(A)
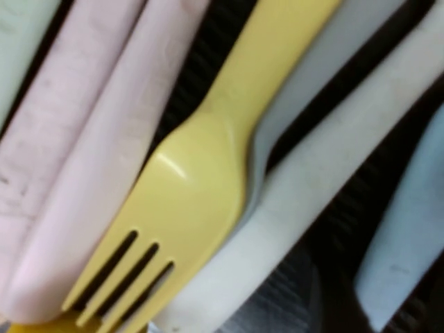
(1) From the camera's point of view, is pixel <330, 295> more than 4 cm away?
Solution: Yes.
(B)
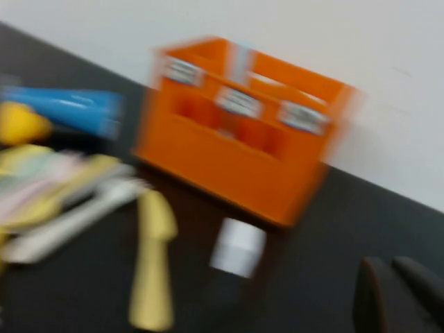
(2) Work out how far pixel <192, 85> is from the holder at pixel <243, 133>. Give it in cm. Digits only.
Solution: 7
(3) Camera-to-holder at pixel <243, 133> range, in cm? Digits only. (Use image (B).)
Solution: 44
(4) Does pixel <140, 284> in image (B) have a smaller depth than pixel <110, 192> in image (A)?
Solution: No.
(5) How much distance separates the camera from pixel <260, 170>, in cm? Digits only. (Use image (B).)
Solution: 43
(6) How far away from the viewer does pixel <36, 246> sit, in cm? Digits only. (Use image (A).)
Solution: 10
